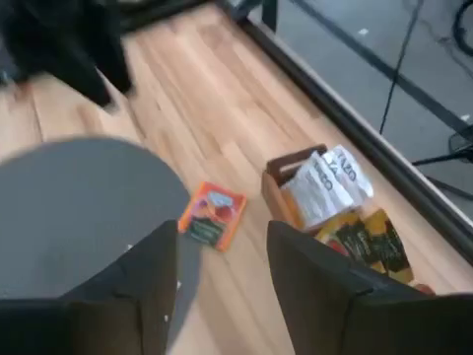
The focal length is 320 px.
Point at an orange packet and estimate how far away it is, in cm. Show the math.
Pixel: (211, 217)
Edge pixels: (200, 241), (224, 189)
Size in the image = √((224 - 200)² + (241 - 189)²) = 57 px
Real size ≈ 7.4 cm
Depth = focal length × real size / size in the image = 320 × 7.4 / 57 = 41.5 cm
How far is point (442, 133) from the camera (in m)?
1.36
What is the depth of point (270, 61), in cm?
53.1
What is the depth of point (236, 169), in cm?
42.9
